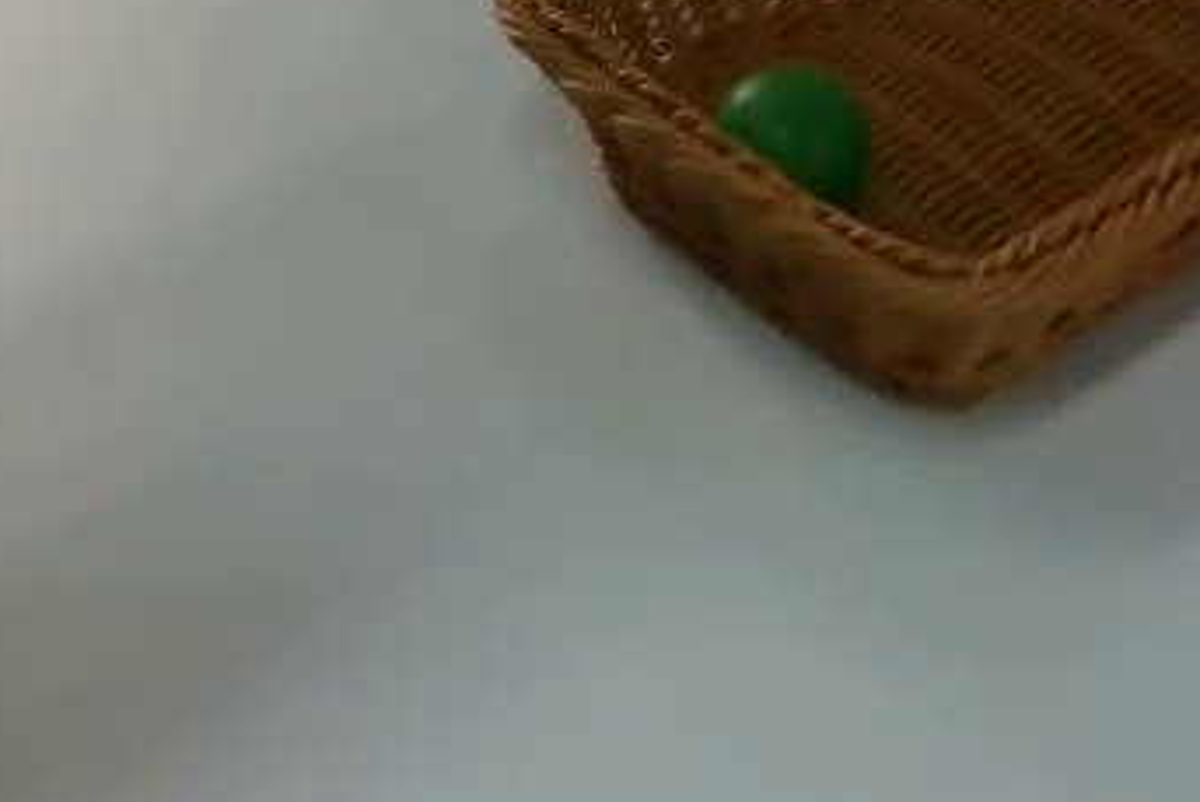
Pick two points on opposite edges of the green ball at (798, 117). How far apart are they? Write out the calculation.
Real size ≈ 3.8 cm
Endpoints: (747, 80), (866, 166)
Size in the image = √((866 − 747)² + (166 − 80)²) = 147 px
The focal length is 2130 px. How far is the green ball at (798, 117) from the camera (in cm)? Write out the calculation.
Depth = focal length × real size / size in the image = 2130 × 3.8 / 147 = 55.1 cm
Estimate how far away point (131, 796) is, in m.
0.476
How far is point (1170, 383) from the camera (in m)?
0.544
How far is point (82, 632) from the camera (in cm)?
50.8
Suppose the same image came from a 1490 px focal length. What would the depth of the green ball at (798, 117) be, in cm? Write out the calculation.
Depth = focal length × real size / size in the image = 1490 × 3.8 / 147 = 38.5 cm
